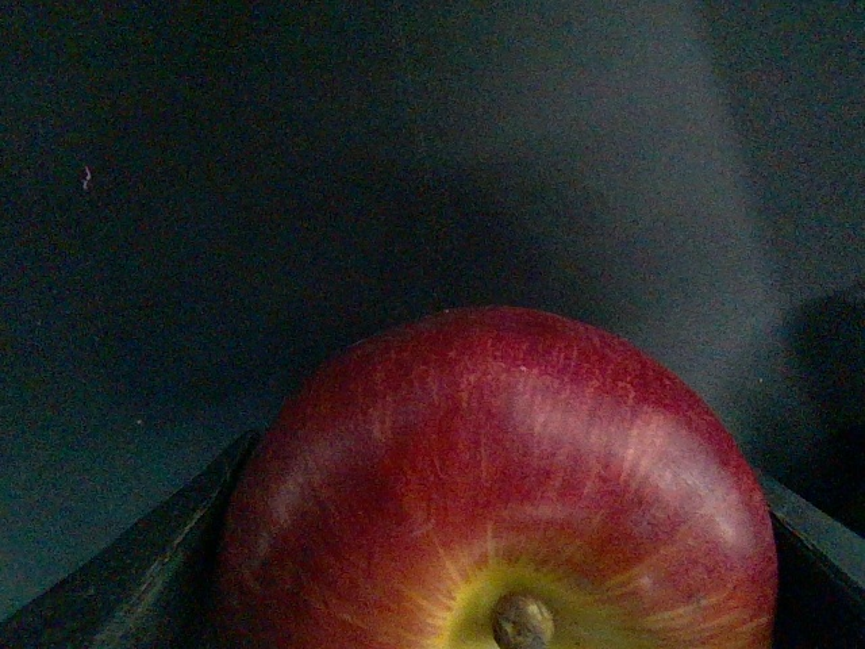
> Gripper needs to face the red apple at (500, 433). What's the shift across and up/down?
right: 0.0 inches, then up: 1.1 inches
